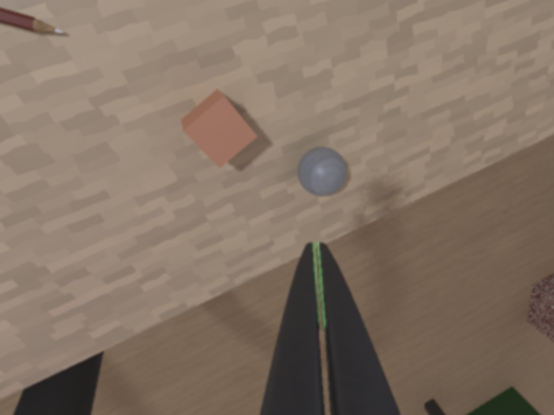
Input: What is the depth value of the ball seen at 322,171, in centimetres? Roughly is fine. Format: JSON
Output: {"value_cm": 34}
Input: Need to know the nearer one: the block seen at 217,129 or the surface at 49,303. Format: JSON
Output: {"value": "block seen at 217,129"}
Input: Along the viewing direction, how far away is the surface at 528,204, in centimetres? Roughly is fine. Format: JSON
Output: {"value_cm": 170}
